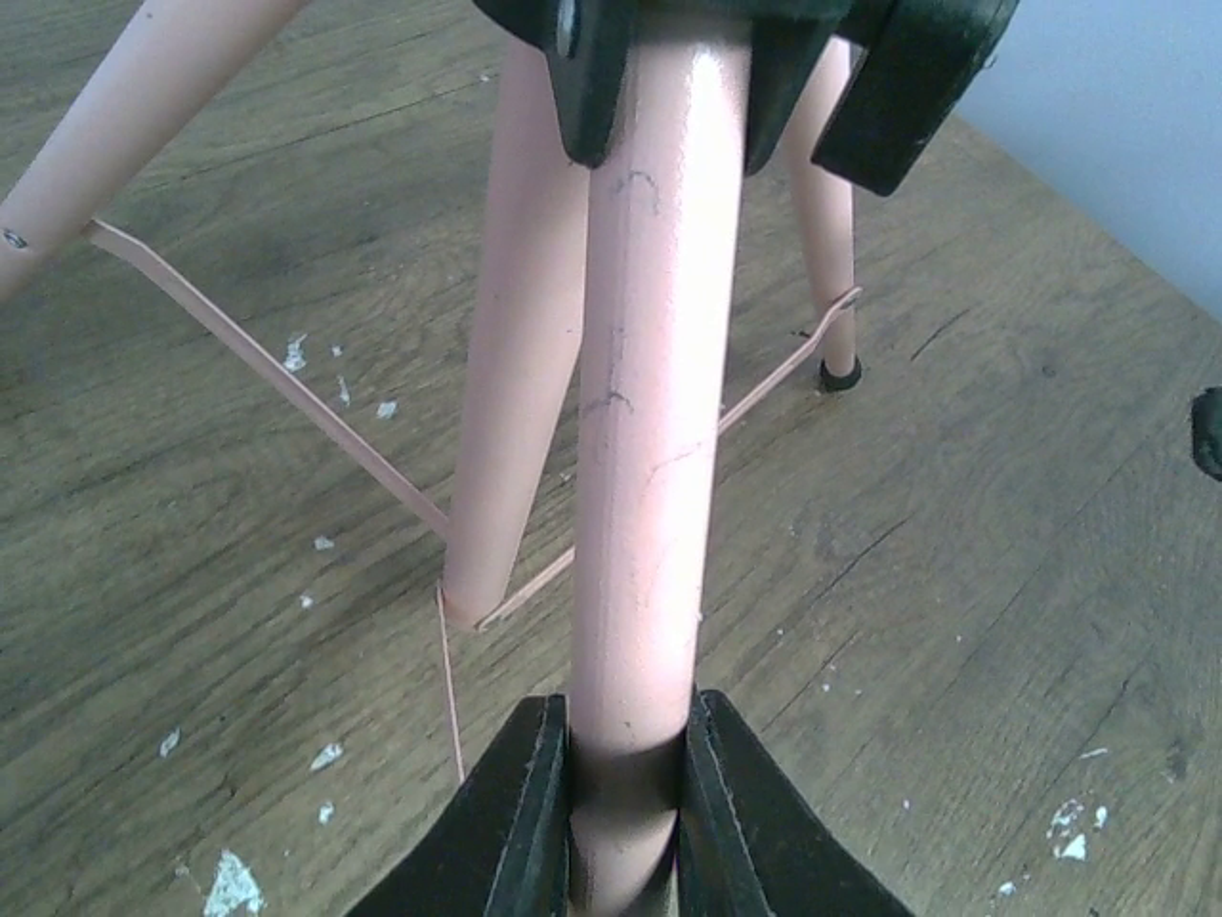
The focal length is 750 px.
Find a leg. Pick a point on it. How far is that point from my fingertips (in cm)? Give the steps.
Where the fingertips would meet: pixel (623, 737), depth ~ 9.5 cm
Leg: pixel (663, 195), depth ~ 6.8 cm
Forward = object depth - fingertip depth = 6.8 - 9.5 = -2.7 cm
Right of the fingertips ~ 0.3 cm
Down from the fingertips ~ -5.9 cm
Straight-line distance = sqrt(forward**2 + right**2 + down**2) = sqrt((-2.7)**2 + 0.3**2 + (-5.9)**2) = 6.5 cm
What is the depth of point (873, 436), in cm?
36.7
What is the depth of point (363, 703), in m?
0.252
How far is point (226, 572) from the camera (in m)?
0.263
